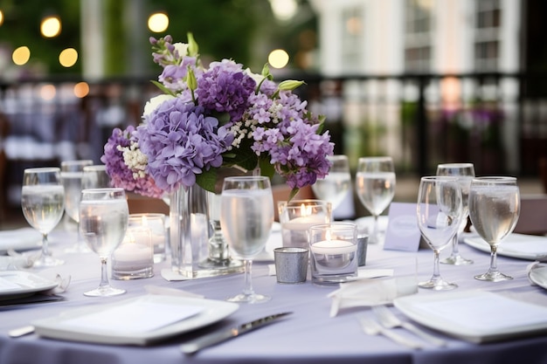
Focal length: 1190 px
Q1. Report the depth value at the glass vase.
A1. 1.93 m

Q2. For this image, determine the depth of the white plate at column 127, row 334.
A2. 1.47 m

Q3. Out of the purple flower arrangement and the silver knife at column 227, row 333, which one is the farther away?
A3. the purple flower arrangement

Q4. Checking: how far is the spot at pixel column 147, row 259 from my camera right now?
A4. 1.92 m

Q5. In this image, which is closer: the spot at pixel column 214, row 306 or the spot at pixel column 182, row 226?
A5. the spot at pixel column 214, row 306

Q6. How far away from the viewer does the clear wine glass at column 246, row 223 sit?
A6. 1.63 m

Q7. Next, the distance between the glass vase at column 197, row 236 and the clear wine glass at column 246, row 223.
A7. 0.31 m

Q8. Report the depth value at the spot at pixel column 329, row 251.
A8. 1.78 m

